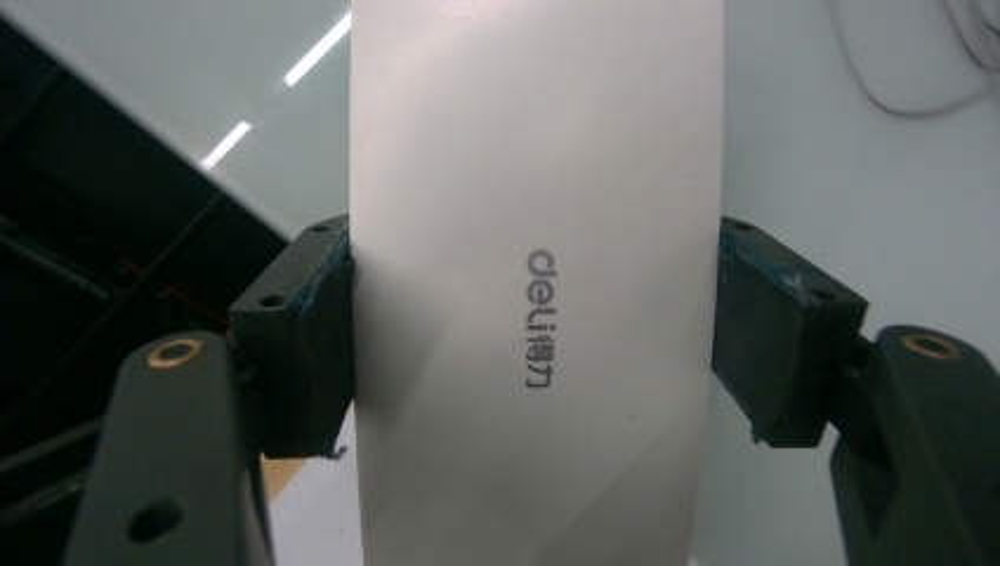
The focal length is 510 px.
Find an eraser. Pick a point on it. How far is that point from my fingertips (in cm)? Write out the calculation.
Where the fingertips would meet: pixel (522, 261), depth ~ 10.8 cm
Eraser: pixel (531, 213), depth ~ 8.6 cm
Ahead = object depth - fingertip depth = 8.6 - 10.8 = -2.2 cm
Right of the fingertips ~ 0.1 cm
Down from the fingertips ~ -0.7 cm
Distance = sqrt(ahead**2 + right**2 + down**2) = sqrt((-2.2)**2 + 0.1**2 + (-0.7)**2) = 2.3 cm
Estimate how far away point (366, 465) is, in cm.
8.9
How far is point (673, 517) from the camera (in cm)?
9.2
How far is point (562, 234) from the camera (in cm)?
8.6
